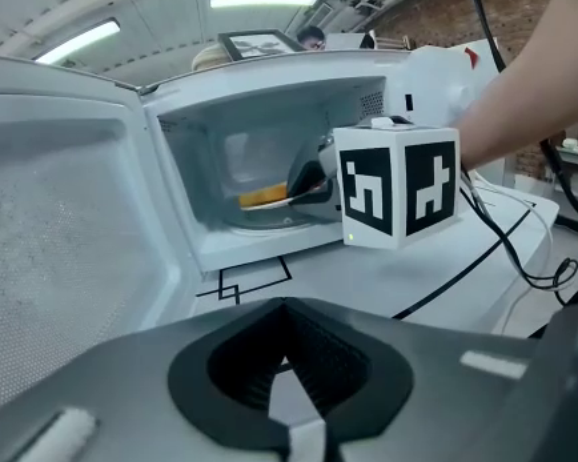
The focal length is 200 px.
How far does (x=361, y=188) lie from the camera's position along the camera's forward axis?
0.436ft

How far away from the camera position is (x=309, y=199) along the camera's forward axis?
24.8cm

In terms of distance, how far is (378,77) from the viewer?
0.650ft

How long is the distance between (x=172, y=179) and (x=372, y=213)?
0.212m

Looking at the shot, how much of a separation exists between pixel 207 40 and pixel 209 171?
11.983ft

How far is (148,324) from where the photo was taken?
14.6 centimetres

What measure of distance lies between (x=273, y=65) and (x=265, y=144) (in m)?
0.291

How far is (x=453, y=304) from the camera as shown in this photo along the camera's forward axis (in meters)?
0.174

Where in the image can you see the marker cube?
(400, 184)

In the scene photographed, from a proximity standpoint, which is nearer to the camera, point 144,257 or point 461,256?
point 144,257

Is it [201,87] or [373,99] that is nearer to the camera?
[201,87]

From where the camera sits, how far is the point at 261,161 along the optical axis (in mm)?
478

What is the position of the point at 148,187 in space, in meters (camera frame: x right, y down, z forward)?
(-0.137, -0.040, 0.168)

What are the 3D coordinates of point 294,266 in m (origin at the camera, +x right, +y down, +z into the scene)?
(0.009, 0.052, 0.288)

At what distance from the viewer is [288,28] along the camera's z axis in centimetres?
236.2

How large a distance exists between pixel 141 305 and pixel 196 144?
0.316 meters

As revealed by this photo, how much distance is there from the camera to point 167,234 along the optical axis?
0.194 meters

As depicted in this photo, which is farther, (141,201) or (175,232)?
(175,232)
